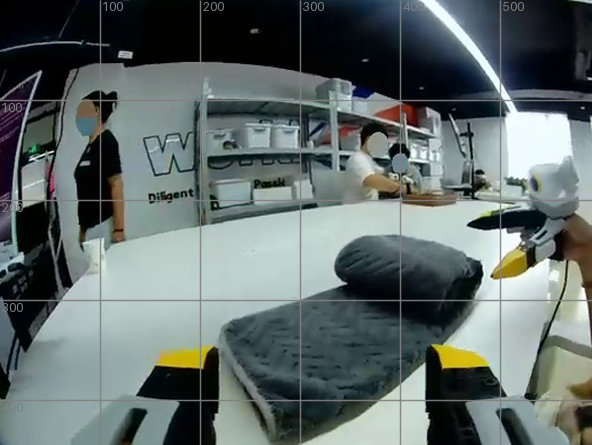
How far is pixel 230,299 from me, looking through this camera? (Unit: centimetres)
about 33.8 centimetres
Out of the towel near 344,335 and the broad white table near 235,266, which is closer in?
the towel
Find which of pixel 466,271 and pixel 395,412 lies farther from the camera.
pixel 466,271
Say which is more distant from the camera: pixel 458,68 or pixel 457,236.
pixel 458,68
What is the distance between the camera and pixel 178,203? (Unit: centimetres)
about 251.5 centimetres
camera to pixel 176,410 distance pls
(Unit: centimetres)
about 6.1 centimetres
